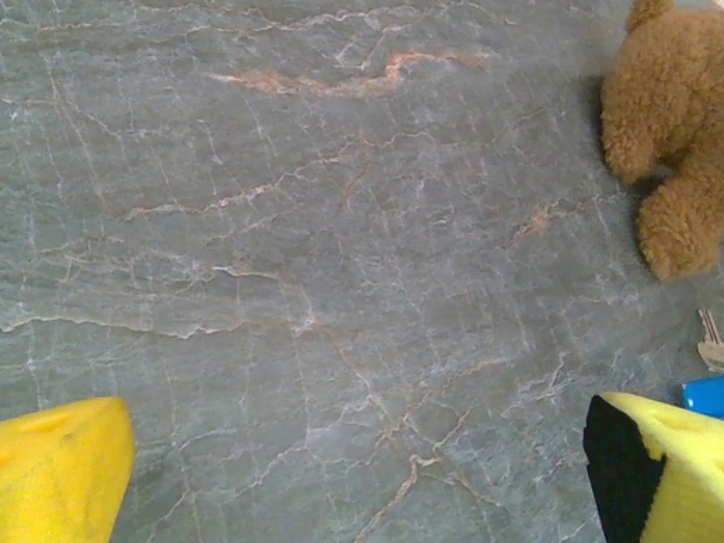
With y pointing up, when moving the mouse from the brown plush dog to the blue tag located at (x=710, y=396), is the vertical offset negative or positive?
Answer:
Negative
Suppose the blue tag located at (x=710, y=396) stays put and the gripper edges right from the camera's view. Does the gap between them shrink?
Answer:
Yes
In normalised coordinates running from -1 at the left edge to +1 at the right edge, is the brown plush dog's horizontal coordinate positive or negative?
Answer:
Positive
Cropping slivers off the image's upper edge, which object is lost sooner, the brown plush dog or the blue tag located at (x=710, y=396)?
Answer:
The brown plush dog
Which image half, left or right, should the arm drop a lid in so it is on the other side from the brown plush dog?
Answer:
Left
